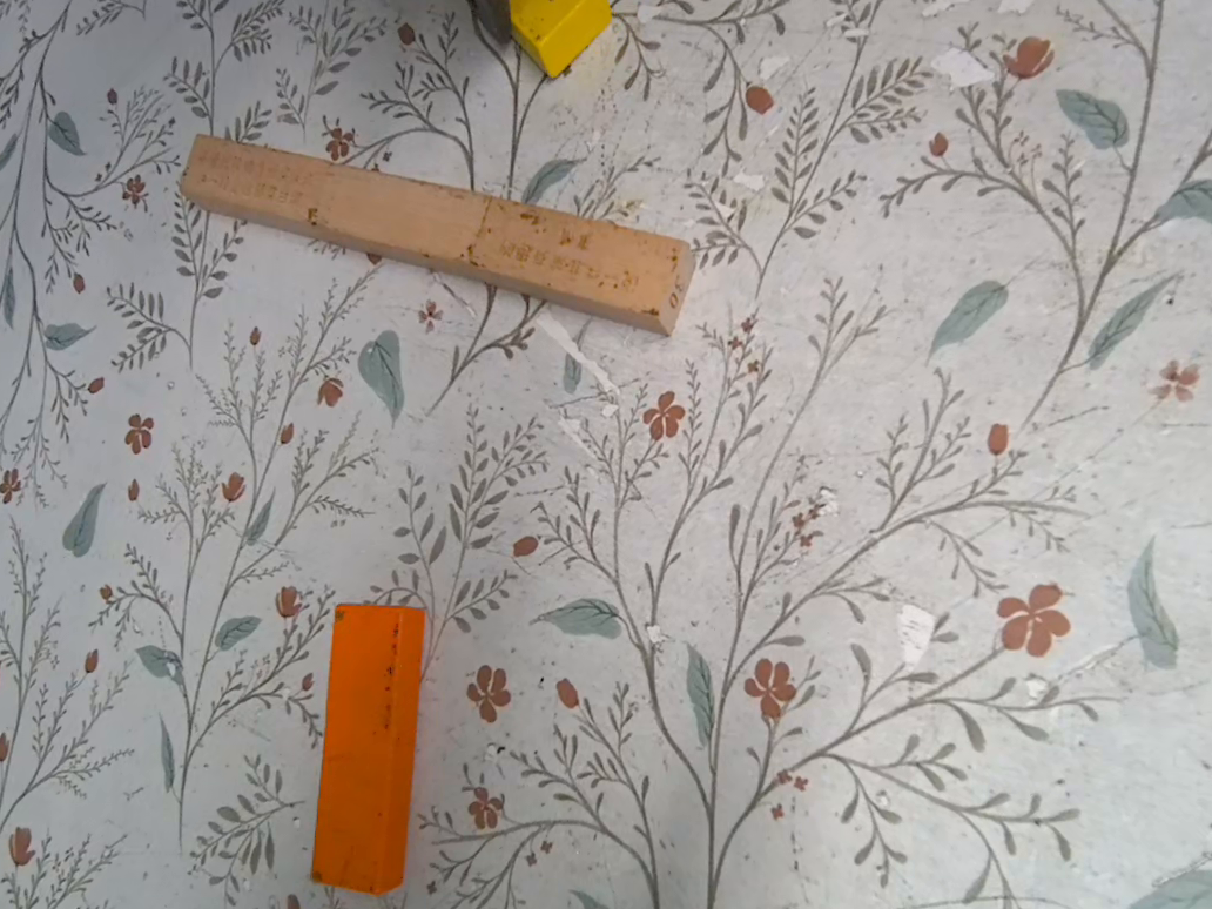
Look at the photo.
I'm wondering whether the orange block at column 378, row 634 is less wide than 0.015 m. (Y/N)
N
